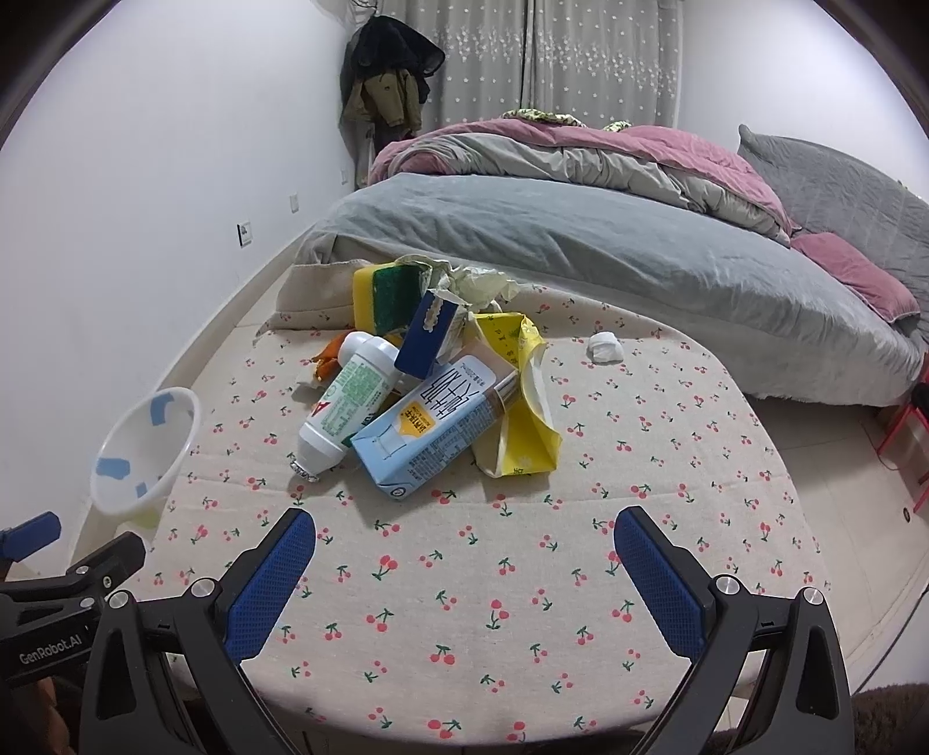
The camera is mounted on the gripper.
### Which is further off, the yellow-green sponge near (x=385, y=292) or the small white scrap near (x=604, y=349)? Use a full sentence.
Comparing the small white scrap near (x=604, y=349) and the yellow-green sponge near (x=385, y=292), the more distant object is the small white scrap.

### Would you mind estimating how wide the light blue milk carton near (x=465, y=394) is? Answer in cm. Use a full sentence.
To fit around the light blue milk carton near (x=465, y=394), the fingers should spread 5.3 cm.

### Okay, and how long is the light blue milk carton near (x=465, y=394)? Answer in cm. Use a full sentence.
The estimate for the length of the light blue milk carton near (x=465, y=394) is 11.8 cm.

